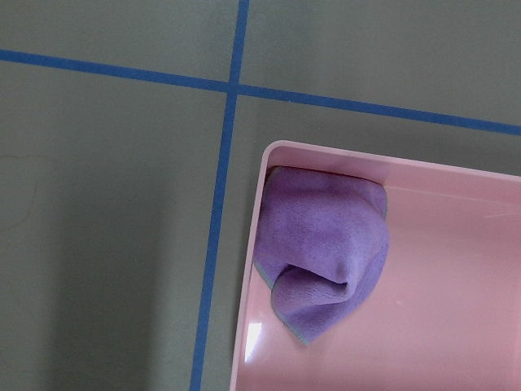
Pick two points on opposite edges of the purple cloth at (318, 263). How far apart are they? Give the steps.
Physical size ~ 16.1 cm
Edges: (305, 343), (333, 173)
Size in the image = sqrt((333 - 305)**2 + (343 - 173)**2) = 172 px
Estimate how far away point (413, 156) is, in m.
0.384
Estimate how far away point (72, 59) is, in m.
0.356
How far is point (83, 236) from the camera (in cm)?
35.4
